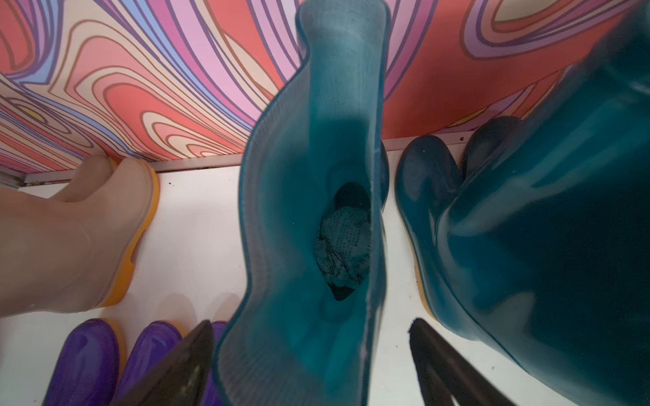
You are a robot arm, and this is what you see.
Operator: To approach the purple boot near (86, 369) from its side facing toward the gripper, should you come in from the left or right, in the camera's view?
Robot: right
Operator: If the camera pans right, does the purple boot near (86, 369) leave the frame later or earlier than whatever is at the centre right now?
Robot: earlier
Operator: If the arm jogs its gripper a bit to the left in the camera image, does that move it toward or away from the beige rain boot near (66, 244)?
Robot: toward
